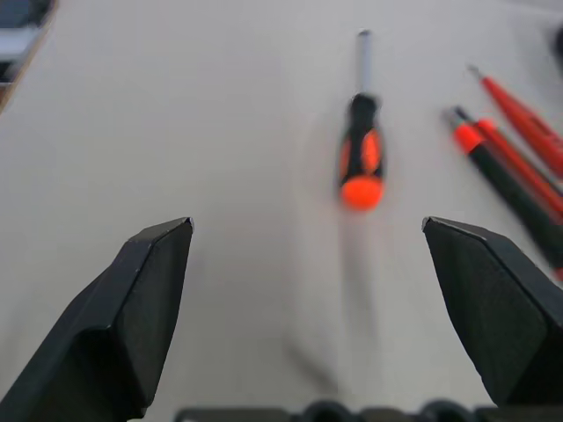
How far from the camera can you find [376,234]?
18.7 cm

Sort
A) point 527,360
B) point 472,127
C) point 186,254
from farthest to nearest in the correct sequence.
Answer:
point 472,127 > point 186,254 > point 527,360

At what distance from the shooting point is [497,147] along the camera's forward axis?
223mm

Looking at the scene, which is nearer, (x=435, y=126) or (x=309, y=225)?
(x=309, y=225)

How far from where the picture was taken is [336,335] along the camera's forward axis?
0.521ft

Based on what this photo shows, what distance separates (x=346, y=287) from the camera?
0.17 metres

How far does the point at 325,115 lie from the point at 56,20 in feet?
0.64

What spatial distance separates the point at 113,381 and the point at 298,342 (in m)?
0.10

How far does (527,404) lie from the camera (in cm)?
6.3

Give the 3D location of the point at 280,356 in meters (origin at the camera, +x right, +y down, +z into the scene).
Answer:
(-0.001, 0.062, 0.149)

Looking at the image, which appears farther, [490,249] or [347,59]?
[347,59]

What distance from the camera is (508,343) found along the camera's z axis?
0.07m

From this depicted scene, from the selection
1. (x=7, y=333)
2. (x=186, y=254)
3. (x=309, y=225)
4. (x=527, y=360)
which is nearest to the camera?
(x=527, y=360)

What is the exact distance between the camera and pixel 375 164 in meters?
0.19

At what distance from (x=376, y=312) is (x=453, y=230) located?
0.09m

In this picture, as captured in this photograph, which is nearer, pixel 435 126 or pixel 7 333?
pixel 7 333

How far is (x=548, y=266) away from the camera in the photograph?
0.19 metres

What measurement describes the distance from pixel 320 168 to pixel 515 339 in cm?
14.8

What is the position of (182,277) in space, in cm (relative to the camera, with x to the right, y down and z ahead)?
(-2.7, 1.8, 9.5)

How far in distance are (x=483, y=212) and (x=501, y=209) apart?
14mm

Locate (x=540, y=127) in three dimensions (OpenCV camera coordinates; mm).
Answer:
(184, -61, 245)

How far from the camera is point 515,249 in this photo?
0.07 meters
